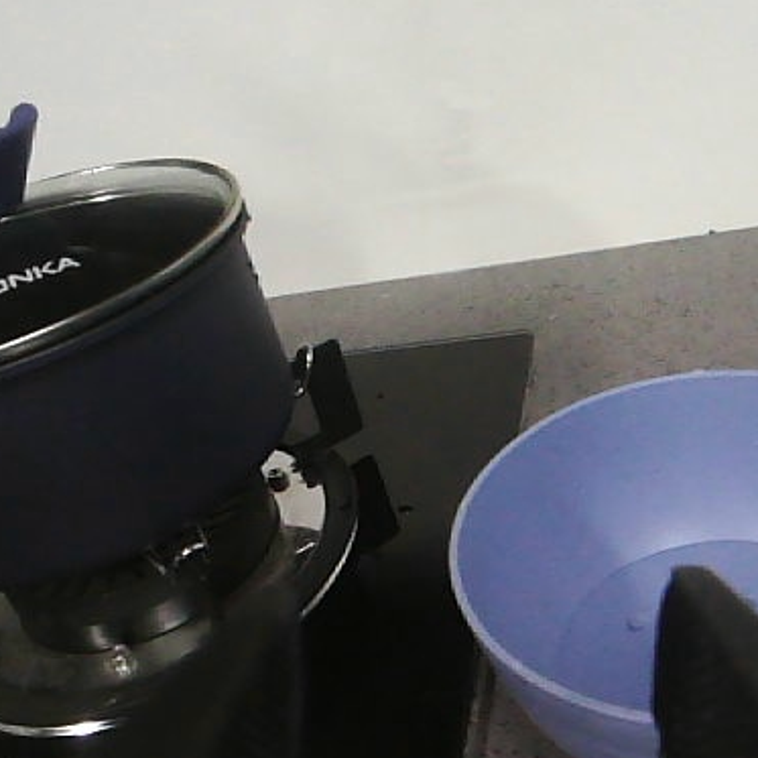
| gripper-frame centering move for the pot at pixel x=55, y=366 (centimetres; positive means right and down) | -13, 3 |
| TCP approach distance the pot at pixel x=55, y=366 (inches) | 7 |
